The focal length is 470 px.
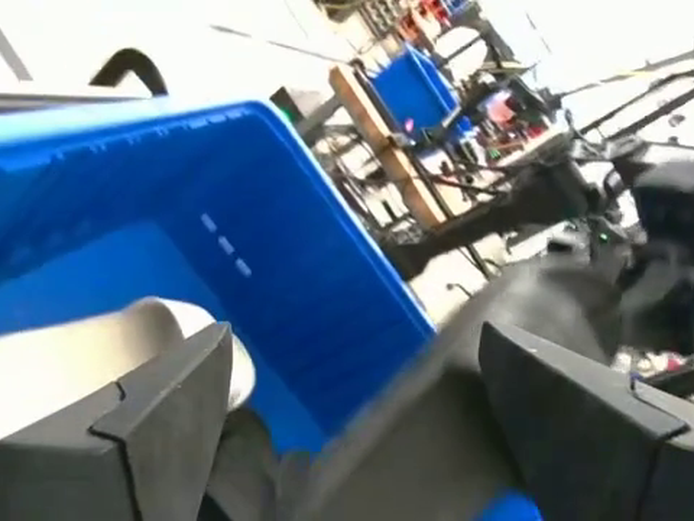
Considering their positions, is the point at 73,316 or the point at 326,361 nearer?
the point at 73,316

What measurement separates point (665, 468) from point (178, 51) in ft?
9.399

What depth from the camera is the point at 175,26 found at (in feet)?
8.561

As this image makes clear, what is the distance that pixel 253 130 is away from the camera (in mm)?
495

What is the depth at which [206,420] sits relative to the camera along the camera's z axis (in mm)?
85

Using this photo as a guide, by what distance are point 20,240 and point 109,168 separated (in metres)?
0.080

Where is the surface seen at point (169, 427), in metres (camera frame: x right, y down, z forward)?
(-0.027, 0.025, 0.070)

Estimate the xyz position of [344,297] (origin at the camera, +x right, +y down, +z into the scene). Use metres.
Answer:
(-0.003, 0.042, 0.540)

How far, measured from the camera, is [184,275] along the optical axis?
55.1 cm

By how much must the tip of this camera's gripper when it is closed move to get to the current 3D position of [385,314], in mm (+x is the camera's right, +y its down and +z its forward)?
(38, 42, 426)

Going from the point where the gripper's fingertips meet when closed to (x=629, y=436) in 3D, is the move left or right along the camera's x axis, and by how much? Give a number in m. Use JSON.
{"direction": "right", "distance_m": 0.034}

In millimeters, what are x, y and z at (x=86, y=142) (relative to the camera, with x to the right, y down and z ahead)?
(-150, -68, 260)

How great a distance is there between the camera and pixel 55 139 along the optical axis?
9.30 inches

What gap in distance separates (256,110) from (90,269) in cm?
23.2

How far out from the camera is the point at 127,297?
469 mm

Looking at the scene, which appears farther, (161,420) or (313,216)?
(313,216)

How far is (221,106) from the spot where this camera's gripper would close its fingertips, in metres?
0.365

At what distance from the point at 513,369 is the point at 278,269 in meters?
0.470

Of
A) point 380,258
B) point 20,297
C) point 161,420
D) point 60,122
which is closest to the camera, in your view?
point 161,420

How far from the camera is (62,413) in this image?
0.060 metres

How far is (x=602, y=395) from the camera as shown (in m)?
0.072

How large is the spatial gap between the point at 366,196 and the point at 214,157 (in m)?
2.491

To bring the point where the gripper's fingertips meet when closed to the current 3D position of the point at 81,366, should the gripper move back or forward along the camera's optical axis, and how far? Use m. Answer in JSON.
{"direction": "forward", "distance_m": 0.187}

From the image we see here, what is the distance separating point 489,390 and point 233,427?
1.235ft

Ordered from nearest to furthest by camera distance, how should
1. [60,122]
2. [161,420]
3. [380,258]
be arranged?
1. [161,420]
2. [60,122]
3. [380,258]

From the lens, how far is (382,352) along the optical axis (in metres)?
0.552
